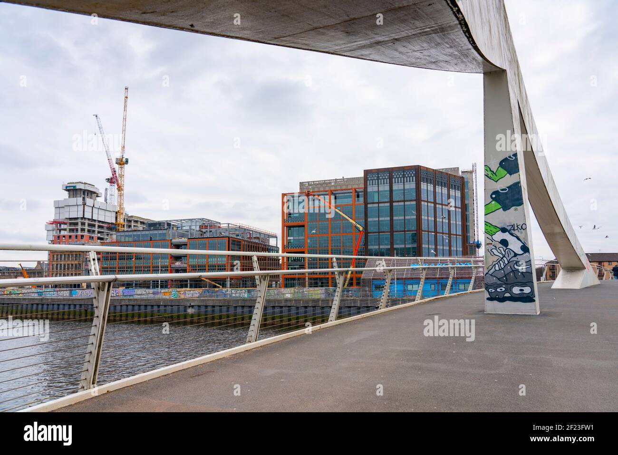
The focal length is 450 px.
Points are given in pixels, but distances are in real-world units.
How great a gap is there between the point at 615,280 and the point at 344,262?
33625 millimetres

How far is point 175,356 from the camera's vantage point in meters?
21.4

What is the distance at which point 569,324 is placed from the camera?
7895 mm

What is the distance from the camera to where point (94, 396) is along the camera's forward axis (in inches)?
147

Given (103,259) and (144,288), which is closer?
(103,259)

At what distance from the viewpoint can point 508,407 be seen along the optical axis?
3.41m

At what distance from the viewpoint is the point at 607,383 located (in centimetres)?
407

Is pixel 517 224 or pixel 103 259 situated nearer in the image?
pixel 103 259

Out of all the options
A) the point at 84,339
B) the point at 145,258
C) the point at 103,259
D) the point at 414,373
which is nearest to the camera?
the point at 414,373

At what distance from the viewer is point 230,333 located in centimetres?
3112

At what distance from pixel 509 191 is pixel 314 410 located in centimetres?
809

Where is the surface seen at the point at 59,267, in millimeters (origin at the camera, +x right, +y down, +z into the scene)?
(-2202, 356, 3928)

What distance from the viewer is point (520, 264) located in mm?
9695

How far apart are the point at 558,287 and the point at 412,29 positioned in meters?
18.2

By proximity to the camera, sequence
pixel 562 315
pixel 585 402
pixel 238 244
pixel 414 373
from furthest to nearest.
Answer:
pixel 238 244, pixel 562 315, pixel 414 373, pixel 585 402

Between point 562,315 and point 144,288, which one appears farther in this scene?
point 562,315

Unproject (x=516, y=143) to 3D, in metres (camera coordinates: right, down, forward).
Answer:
(4.58, -1.85, 9.86)

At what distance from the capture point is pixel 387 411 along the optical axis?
335cm

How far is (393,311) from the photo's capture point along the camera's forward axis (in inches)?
408

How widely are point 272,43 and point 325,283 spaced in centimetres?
4703

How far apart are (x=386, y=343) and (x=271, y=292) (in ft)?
11.7

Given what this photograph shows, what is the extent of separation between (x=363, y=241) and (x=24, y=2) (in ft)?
251

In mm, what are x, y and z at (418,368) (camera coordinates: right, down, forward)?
(1150, 1488, 4695)
